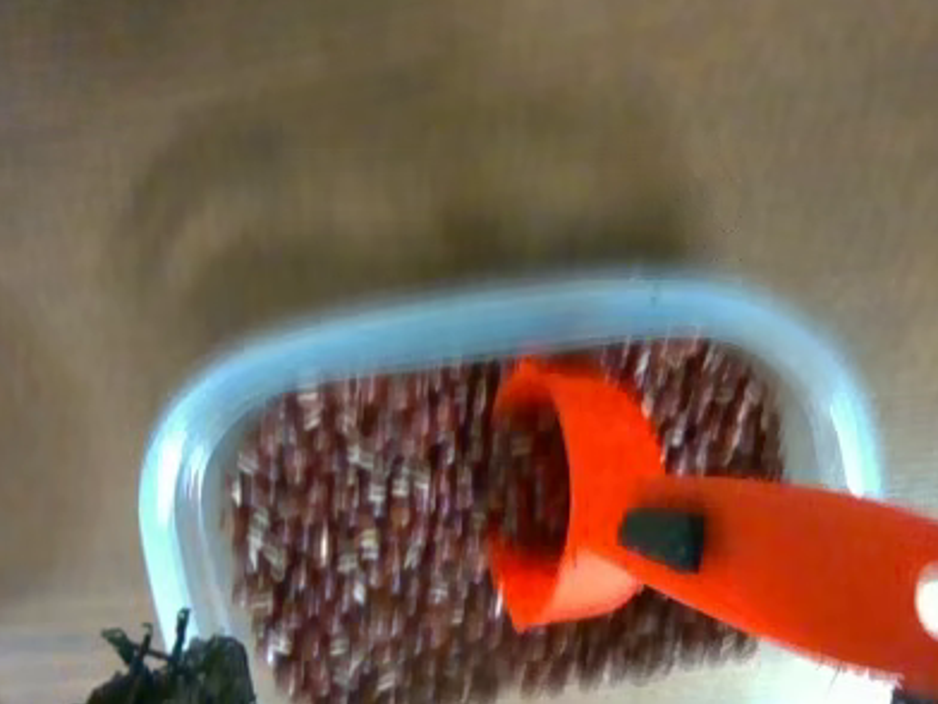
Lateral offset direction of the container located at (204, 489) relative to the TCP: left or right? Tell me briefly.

Left, judging by the image.

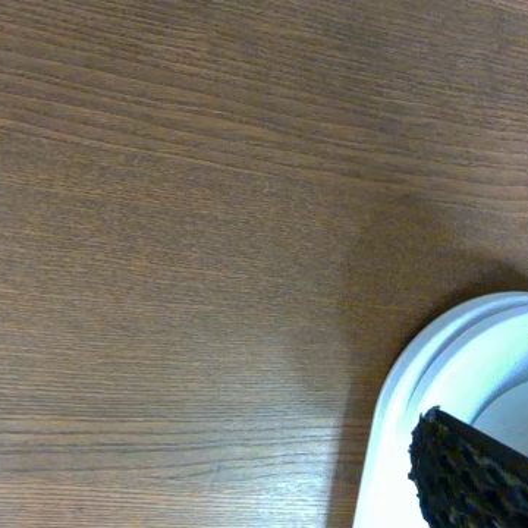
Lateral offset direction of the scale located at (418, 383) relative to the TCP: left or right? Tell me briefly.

Right, judging by the image.

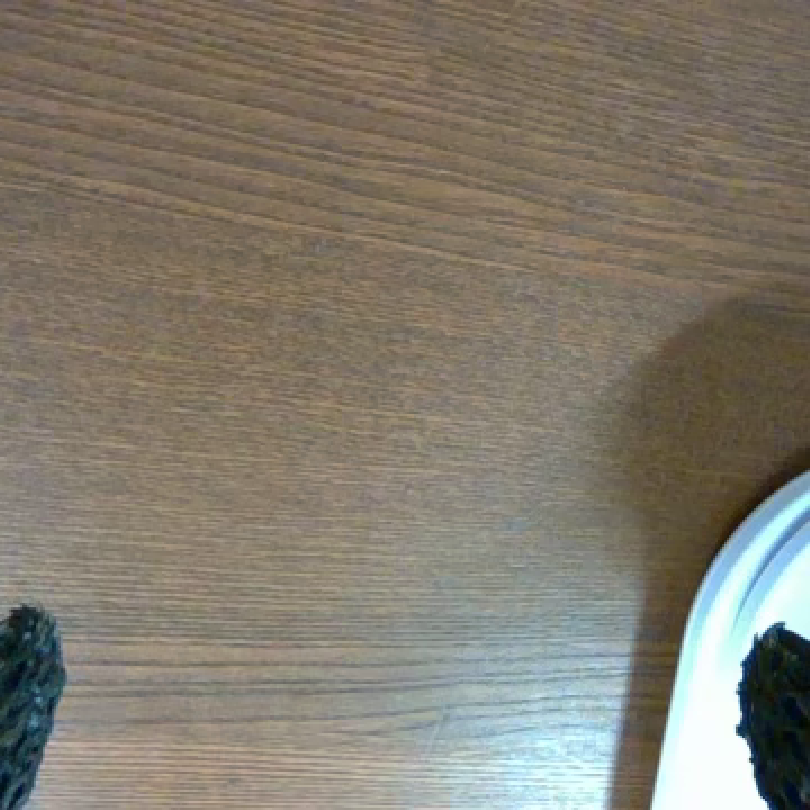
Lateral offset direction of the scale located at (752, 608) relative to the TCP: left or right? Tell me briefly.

Right, judging by the image.

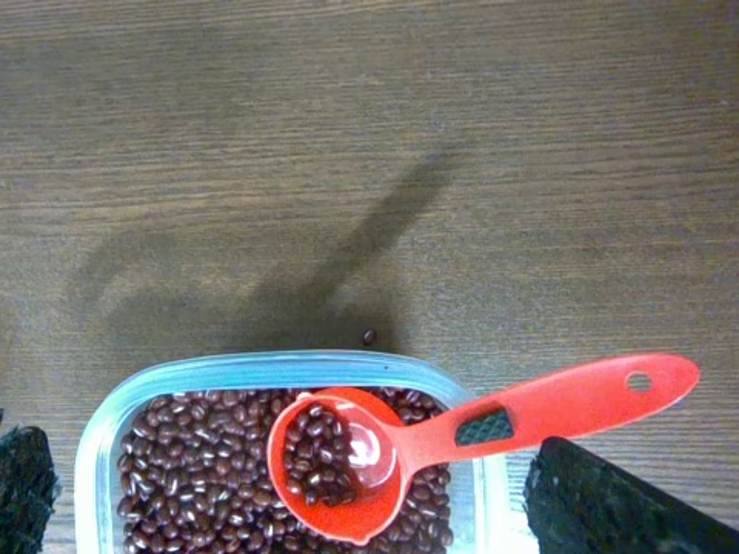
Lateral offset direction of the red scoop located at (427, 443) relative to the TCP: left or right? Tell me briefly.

Right, judging by the image.

